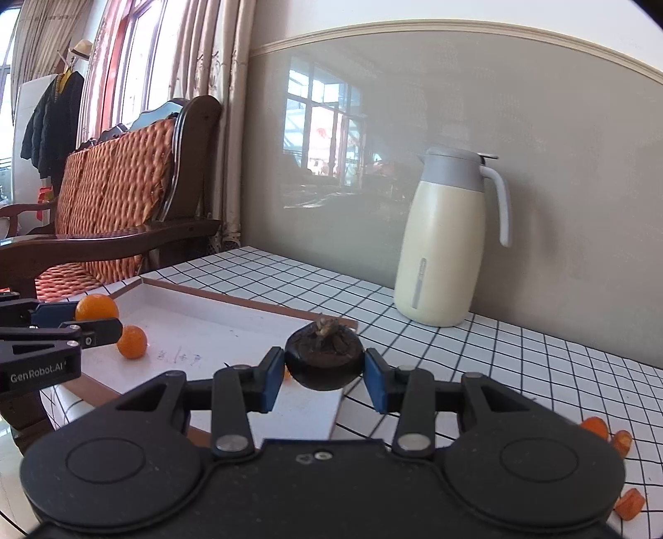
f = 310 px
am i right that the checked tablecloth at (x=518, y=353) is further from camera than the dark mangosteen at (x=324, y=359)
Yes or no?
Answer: yes
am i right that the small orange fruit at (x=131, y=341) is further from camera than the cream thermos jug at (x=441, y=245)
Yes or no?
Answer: no
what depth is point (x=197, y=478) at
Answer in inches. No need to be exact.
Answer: 2
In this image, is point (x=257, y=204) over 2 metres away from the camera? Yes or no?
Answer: no
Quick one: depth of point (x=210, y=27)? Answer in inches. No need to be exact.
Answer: 25
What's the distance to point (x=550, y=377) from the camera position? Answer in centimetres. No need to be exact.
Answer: 34
